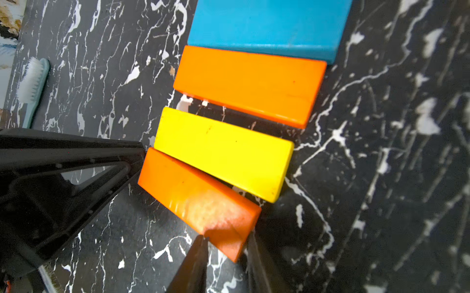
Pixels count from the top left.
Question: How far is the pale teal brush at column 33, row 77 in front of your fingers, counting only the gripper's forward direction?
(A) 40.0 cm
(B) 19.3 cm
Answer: B

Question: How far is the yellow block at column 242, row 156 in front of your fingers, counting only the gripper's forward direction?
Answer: 1.2 cm

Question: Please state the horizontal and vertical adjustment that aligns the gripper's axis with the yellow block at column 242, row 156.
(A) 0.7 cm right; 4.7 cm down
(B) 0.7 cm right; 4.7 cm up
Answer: B

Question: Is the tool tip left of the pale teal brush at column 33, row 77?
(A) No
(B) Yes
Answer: A

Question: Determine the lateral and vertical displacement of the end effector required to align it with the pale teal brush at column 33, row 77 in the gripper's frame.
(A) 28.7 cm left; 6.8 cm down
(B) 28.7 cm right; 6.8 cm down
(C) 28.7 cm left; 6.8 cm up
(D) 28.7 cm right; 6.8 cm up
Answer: C

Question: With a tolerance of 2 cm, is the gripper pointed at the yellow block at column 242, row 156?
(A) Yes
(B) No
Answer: B

